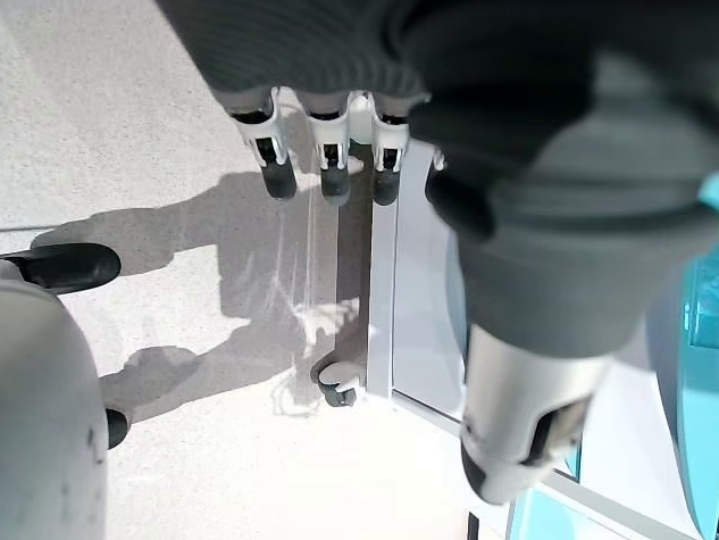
Taking depth into account, the spot at pixel (364,213) and the spot at pixel (152,221) are 42.1 centimetres apart.
Taking depth into account, the spot at pixel (140,406) and the spot at pixel (109,180) are 37.6 centimetres apart.
Taking depth into account, the spot at pixel (241,214) and the spot at pixel (703,327) are 67.1 centimetres apart.
The image puts the spot at pixel (140,406) at a depth of 58.1 centimetres.
The distance between the lens and the spot at pixel (109,180) is 57.4 centimetres.
